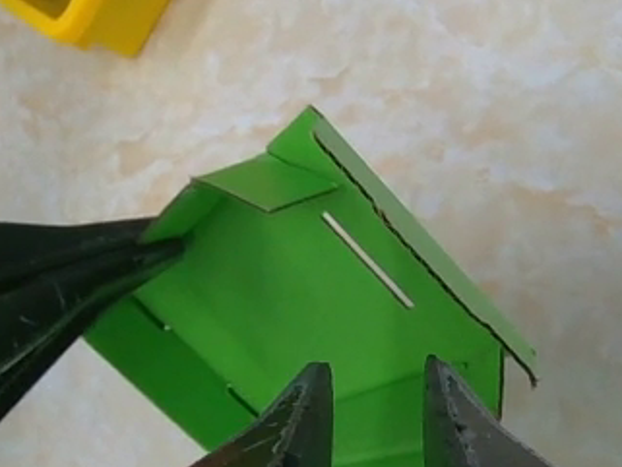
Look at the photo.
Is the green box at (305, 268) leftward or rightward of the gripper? Left.
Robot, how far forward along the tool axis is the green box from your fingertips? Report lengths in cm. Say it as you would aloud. Six centimetres.
